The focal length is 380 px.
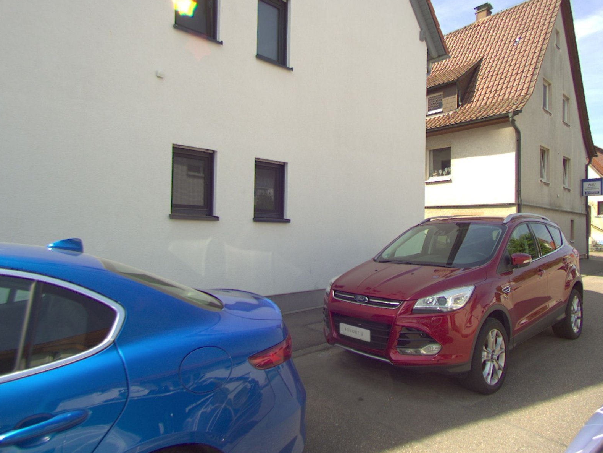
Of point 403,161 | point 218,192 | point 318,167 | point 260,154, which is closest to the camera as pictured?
point 218,192

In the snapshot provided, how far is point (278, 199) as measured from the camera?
6.62 metres

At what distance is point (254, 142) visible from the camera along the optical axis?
240 inches

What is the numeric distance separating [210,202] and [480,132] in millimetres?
11529

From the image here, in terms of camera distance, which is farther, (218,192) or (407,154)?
(407,154)

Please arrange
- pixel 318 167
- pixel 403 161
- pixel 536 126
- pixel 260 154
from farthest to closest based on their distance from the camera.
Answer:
pixel 536 126 → pixel 403 161 → pixel 318 167 → pixel 260 154

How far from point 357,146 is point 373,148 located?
50 cm

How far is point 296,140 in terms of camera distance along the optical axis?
6.66m

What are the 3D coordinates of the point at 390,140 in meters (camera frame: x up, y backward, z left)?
(1.84, -8.40, -1.99)

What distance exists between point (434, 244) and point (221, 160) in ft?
11.3

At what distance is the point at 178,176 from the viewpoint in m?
5.44

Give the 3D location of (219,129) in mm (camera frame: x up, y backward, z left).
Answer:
(1399, -5690, 1241)

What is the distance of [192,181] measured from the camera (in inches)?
220

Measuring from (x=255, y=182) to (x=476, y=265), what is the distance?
3.68 metres

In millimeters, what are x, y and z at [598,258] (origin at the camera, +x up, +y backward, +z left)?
(-1479, -18276, -14384)

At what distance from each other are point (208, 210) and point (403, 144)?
5.03 m

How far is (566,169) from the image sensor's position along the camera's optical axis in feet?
55.9

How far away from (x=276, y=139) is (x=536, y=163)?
1177 centimetres

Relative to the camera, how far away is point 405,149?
8.74 metres

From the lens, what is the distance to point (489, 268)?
3.75m

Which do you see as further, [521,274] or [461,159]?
[461,159]

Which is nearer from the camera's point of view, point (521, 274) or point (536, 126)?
point (521, 274)

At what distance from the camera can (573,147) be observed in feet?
55.2
